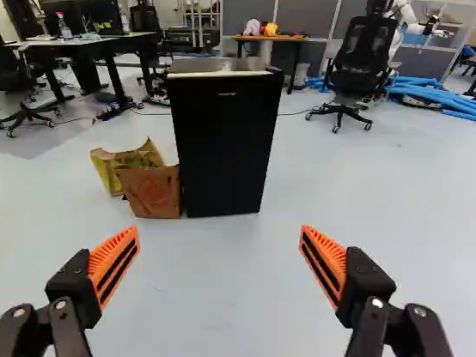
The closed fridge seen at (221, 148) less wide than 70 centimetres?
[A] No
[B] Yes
B
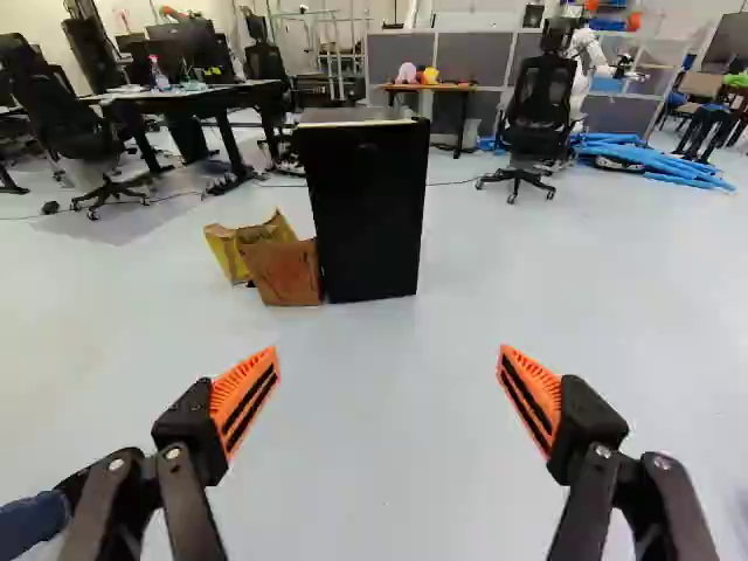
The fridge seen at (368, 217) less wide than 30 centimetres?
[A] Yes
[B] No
B
